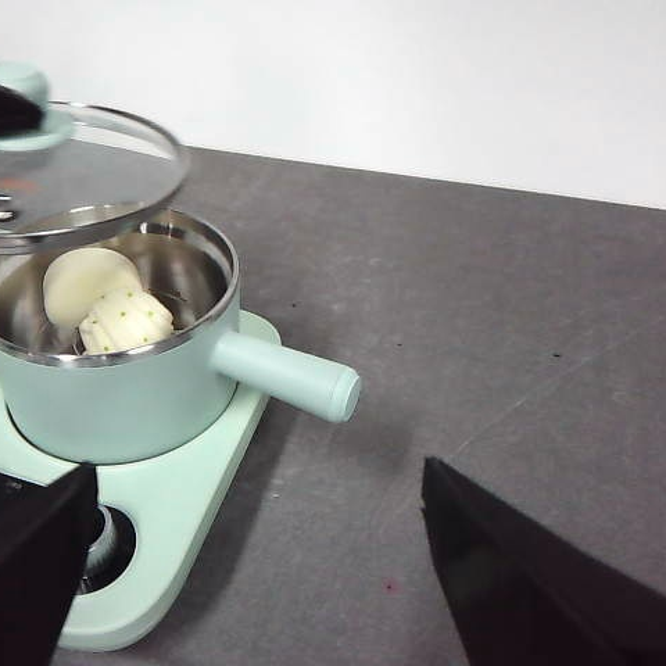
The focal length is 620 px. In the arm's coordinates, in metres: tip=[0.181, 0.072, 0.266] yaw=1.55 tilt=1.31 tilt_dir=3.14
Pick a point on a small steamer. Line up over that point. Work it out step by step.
Small steamer: at (115, 373)
Going straight down, the gripper lands: below the picture
Gap right in the picture: about -0.082 m
Gap up in the picture: about 0.165 m
Picture right, in the arm's axes = (cos(yaw), sin(yaw)) = (cos(1.55), sin(1.55)) = (0.021, 1.000)
Picture up, in the arm's axes = (-sin(yaw), cos(yaw)) = (-1.000, 0.021)
Move = gap right * picture right + gap up * picture up = -0.082 * (0.021, 1.000) + 0.165 * (-1.000, 0.021) = (-0.167, -0.079) m
Target = tip + move = (0.181, 0.072) + (-0.167, -0.079) = (0.014, -0.007) m
Length of the move = sqrt((-0.167)^2 + (-0.079)^2) = 0.185 m
Already lined up (within 0.02 m)? 0.185 >= 0.02, so no
